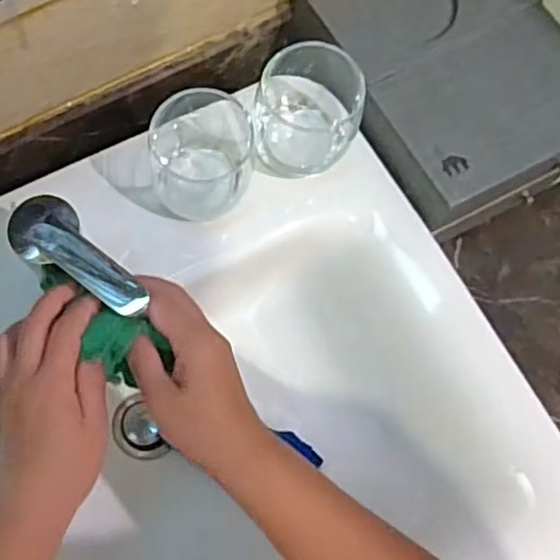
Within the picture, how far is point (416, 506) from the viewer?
53.7 centimetres

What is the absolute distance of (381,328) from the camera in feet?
1.836

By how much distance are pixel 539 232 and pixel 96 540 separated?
50.4 centimetres

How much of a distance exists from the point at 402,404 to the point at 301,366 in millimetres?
91

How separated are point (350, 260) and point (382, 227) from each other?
3.7 cm

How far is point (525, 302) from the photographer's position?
64.9 cm

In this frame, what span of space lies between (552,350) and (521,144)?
0.673 ft

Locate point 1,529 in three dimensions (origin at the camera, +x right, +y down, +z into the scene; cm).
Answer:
(-15.3, 13.6, 32.4)

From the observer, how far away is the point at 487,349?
52.9 centimetres

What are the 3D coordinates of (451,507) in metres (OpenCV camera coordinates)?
(0.126, 0.178, 0.525)

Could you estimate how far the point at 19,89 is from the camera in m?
0.485

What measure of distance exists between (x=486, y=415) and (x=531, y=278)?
0.186m

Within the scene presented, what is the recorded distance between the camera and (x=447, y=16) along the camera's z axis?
567mm

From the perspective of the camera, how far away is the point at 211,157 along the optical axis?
53.4 centimetres

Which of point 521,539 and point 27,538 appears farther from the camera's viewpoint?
point 521,539

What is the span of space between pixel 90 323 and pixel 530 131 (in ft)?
1.236

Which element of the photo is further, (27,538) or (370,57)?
(370,57)

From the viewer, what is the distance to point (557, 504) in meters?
0.502

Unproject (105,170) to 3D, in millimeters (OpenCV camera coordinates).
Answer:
(-148, -90, 520)

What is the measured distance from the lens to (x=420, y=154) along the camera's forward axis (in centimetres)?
53.3
